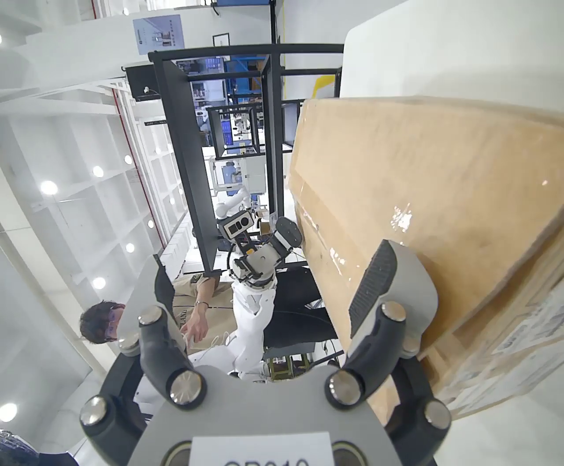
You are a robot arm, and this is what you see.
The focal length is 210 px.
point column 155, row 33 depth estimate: 113.4 in
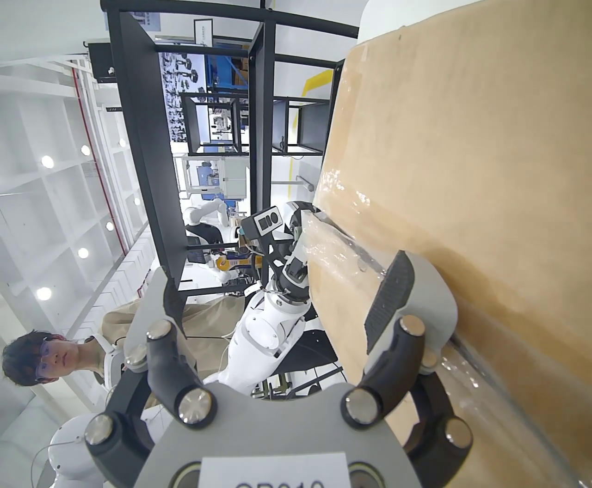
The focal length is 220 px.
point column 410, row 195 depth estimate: 4.4 in
